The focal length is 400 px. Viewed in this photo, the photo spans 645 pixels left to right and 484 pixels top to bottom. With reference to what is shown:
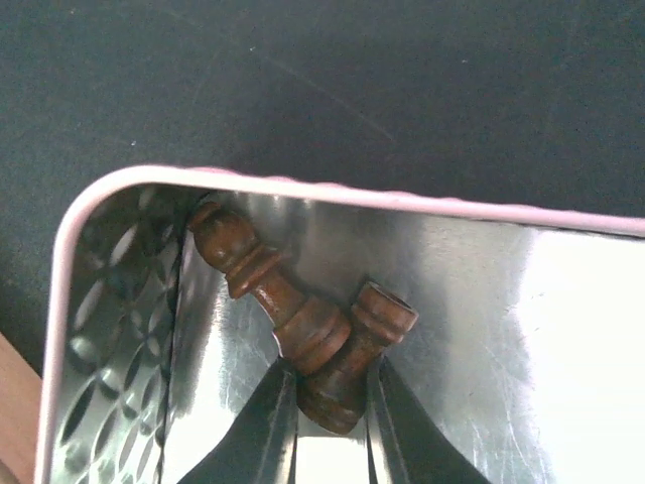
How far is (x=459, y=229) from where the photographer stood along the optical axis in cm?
9.5

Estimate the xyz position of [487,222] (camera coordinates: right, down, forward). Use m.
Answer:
(0.040, -0.005, 0.094)

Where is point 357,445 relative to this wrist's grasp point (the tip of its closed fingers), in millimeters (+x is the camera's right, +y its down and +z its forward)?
(7, 19, 6)

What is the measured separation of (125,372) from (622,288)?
0.113m

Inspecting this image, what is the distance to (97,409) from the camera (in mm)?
65

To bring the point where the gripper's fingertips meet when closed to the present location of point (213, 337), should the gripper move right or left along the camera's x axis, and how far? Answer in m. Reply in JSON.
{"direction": "left", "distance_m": 0.029}

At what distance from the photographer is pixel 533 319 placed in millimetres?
96

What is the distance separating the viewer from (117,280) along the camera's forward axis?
0.217 feet

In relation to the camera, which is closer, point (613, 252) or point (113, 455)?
point (113, 455)

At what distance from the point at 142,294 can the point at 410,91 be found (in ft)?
0.249

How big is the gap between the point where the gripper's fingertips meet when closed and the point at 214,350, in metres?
0.030

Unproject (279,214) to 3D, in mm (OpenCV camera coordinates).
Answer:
(-9, -7, 97)

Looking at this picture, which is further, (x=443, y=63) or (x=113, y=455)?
(x=443, y=63)

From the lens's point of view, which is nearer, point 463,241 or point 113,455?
point 113,455

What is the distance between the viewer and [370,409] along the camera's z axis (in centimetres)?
7.7

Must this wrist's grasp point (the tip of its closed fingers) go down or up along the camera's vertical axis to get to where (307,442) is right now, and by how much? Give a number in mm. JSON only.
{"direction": "down", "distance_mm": 18}

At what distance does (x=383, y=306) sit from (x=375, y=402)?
21 millimetres

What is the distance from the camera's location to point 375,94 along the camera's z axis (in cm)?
9.5

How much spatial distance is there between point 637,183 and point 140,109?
0.124 m

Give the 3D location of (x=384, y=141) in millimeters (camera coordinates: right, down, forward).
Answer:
(16, -25, 96)

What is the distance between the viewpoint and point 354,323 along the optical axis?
0.088 meters

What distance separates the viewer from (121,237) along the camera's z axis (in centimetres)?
6.5

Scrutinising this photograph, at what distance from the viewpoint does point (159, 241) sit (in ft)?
0.269

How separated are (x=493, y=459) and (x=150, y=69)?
0.131 metres

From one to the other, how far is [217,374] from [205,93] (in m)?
0.071
